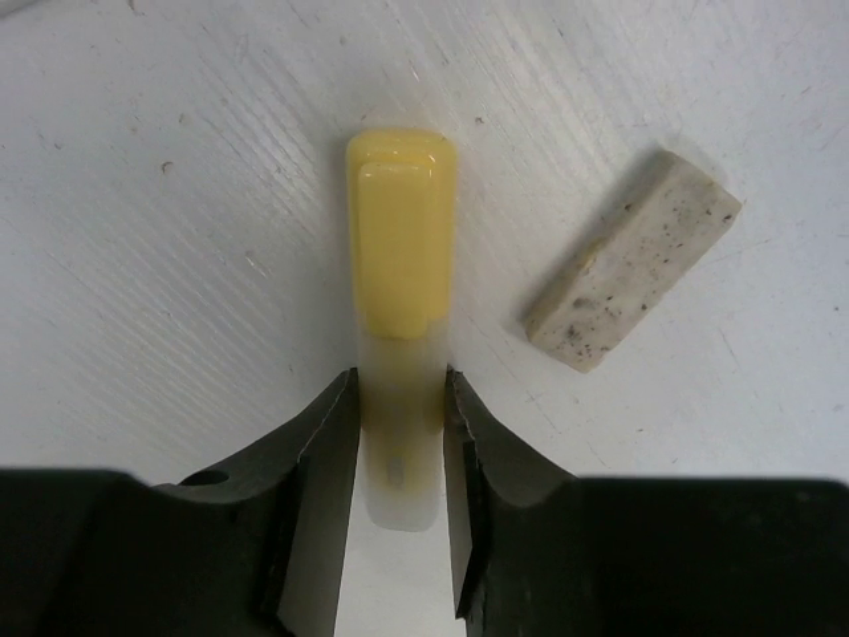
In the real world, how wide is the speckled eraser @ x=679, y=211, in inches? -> Just about 0.8 inches.
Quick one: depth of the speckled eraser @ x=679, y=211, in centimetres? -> The depth is 11.5 centimetres.
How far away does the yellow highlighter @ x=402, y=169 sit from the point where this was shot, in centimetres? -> About 10.6 centimetres from the camera.
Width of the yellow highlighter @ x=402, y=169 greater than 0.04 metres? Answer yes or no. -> no
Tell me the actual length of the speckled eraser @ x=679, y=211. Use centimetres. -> It's 5.4 centimetres long.
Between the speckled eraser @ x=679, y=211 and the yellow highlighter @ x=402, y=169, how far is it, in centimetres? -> Around 6.2 centimetres, point to point.
